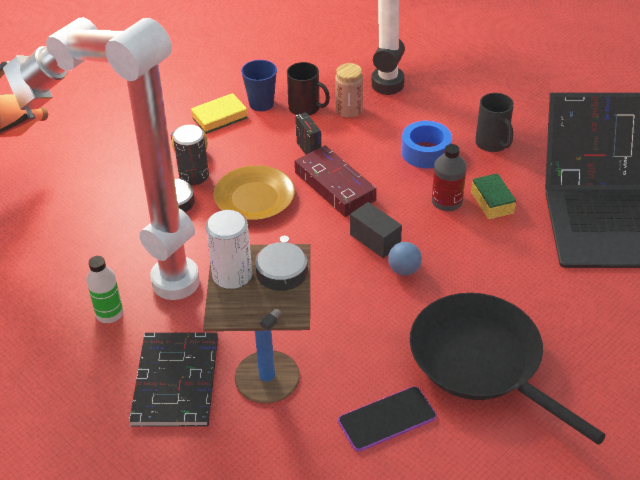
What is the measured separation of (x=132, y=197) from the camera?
7.080 feet

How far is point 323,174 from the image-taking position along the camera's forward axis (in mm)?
2144

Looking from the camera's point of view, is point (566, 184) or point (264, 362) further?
point (566, 184)

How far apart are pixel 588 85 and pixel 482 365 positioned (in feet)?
3.029

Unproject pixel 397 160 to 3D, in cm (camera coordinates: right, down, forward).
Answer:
(17.4, -17.8, 223.0)

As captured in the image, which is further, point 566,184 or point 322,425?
point 566,184

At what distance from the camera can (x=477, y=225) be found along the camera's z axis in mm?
2078

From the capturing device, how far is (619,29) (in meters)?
2.584

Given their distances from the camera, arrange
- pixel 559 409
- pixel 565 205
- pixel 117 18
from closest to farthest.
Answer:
pixel 559 409 < pixel 565 205 < pixel 117 18

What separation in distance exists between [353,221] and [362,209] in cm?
3.1

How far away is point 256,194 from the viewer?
2.152 meters

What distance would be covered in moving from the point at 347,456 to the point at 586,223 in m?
0.743

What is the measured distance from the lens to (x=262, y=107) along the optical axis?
92.68 inches

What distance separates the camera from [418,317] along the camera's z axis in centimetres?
184.5

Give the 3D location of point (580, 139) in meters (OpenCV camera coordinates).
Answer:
(0.552, -0.213, 2.110)

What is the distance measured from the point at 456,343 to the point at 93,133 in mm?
1010

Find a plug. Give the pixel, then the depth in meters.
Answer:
(270,319), 1.558 meters

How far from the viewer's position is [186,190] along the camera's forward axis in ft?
6.951
